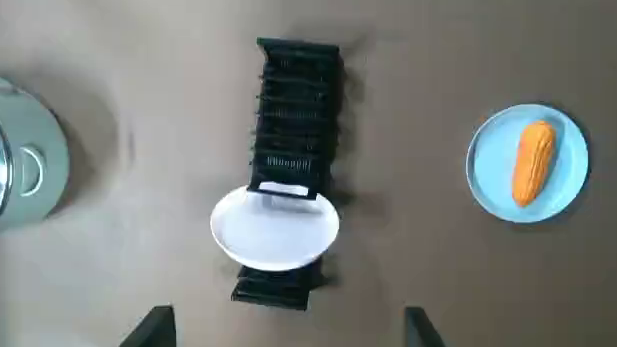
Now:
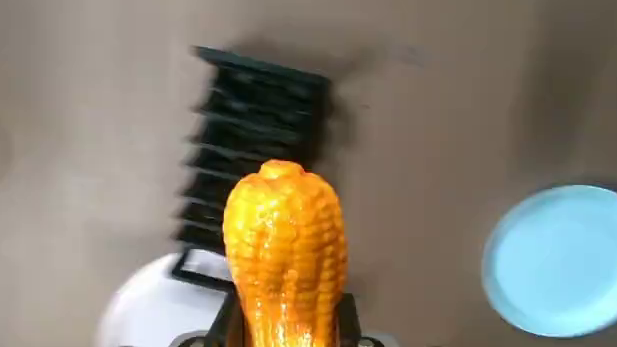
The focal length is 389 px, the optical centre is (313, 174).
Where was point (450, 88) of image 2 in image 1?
[424, 47]
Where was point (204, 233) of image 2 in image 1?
[270, 159]
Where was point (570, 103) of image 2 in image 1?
[508, 47]
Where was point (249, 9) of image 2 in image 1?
[287, 13]
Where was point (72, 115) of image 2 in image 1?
[176, 96]
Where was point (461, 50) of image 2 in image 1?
[427, 21]
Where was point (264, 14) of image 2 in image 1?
[297, 15]
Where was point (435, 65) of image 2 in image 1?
[412, 33]
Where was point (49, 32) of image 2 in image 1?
[161, 44]
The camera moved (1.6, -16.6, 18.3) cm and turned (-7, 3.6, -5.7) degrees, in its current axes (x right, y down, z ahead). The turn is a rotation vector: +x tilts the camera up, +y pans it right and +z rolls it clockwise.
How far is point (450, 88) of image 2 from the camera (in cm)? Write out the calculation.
Match in image 1: (424, 47)
Lens distortion: small
Corrected for the turn = (424, 47) rotated by (7, -3.6, 5.7) degrees = (417, 6)
Shift in y = 6 - 88 = -82 px
Pixels from centre = 6 - 174 = -168 px
Depth = (focal length * move down - pixels from centre * move ahead) / shift = (389 * (-16.6) - (-168) * 18.3) / (-82) = (-6457.4 - (-3074.4)) / (-82) = -3383 / (-82) = 41.3 cm
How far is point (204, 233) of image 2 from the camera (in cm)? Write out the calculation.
Match in image 1: (270, 159)
Lens distortion: small
Corrected for the turn = (270, 159) rotated by (7, -3.6, 5.7) degrees = (248, 105)
Shift in y = 105 - 233 = -128 px
Pixels from centre = 105 - 174 = -69 px
Depth = (focal length * move down - pixels from centre * move ahead) / shift = (389 * (-16.6) - (-69) * 18.3) / (-128) = (-6457.4 - (-1262.7)) / (-128) = -5194.7 / (-128) = 40.6 cm
